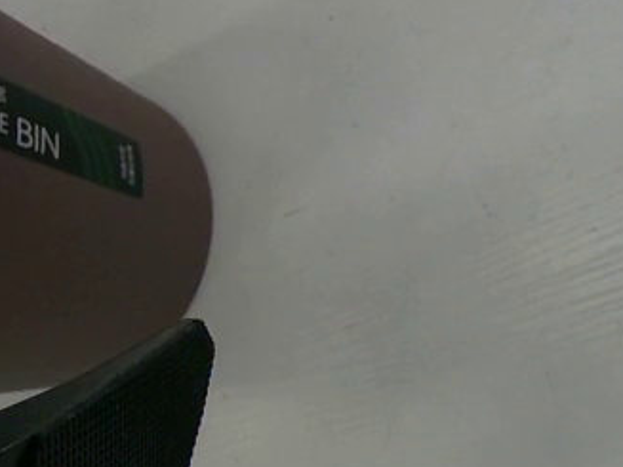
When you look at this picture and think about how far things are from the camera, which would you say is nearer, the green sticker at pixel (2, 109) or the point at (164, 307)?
The nearer one is the green sticker at pixel (2, 109).
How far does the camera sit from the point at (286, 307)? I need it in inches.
Depth: 14.3in.
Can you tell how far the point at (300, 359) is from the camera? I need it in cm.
I'd estimate 35.5cm.
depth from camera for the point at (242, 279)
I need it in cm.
Looks like 37.7cm.
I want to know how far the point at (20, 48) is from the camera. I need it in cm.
The camera is 29.6cm from the point at (20, 48).
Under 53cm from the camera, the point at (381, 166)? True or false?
True
